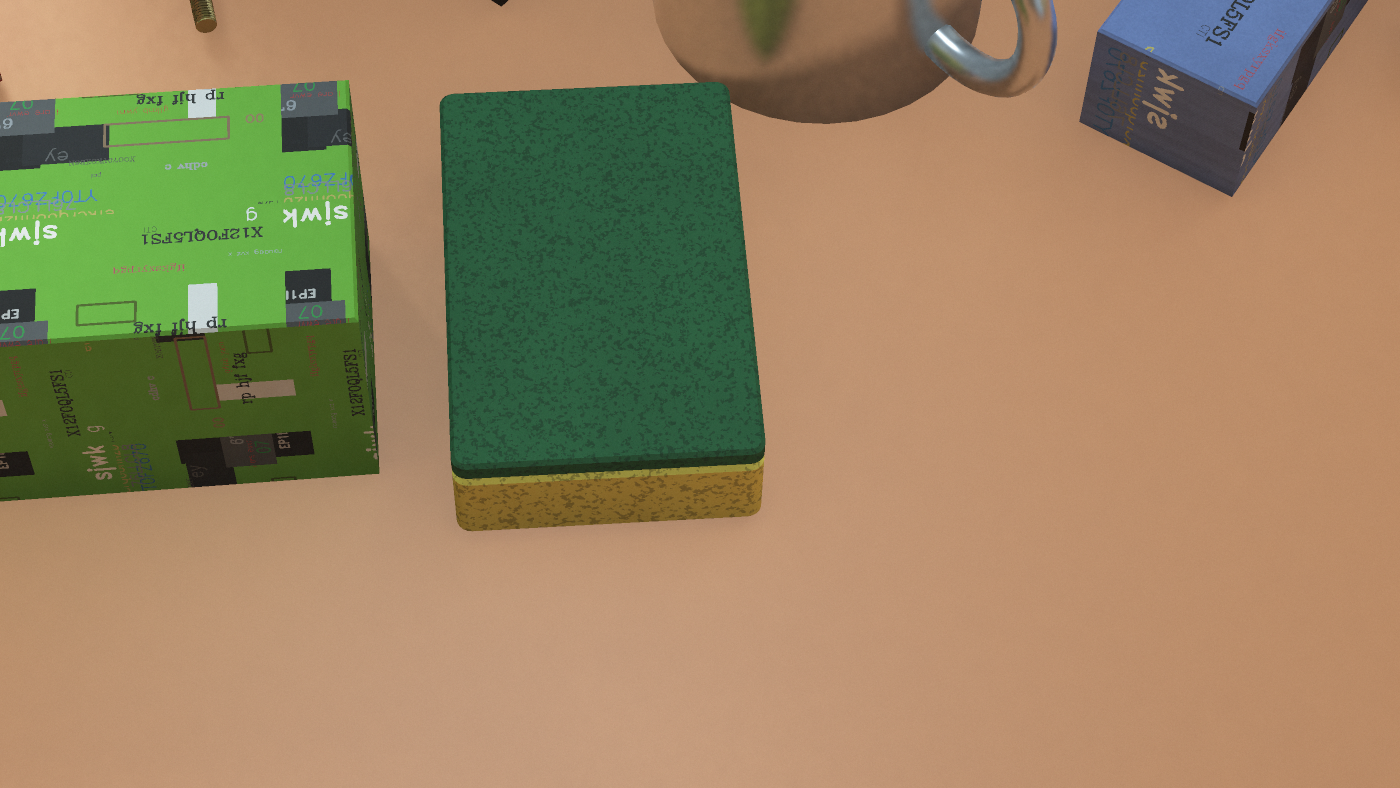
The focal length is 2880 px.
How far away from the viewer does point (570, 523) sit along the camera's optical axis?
696 millimetres

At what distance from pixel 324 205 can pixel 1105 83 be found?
0.214 m

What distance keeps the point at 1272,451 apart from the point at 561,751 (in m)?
0.194

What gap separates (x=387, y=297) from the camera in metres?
0.737

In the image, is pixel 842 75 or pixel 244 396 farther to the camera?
pixel 842 75

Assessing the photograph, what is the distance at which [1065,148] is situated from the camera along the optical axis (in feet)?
2.519

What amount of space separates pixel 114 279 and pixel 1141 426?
25.4 cm

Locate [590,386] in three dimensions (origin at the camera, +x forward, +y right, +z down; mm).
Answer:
(685, -26, -2)

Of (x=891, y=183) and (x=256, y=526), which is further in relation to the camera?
(x=891, y=183)

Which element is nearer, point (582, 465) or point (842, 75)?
point (582, 465)

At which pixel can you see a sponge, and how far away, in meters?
(598, 308), 0.698 meters

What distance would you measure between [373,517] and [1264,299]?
23.5cm

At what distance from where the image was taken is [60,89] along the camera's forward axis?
2.536 feet

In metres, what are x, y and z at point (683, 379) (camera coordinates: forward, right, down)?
(0.687, -0.004, -0.003)

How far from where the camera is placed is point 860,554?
0.697 metres

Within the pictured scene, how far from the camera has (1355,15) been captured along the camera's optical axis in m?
0.792

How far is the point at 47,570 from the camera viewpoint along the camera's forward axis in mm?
690

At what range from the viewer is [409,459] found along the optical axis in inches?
27.93
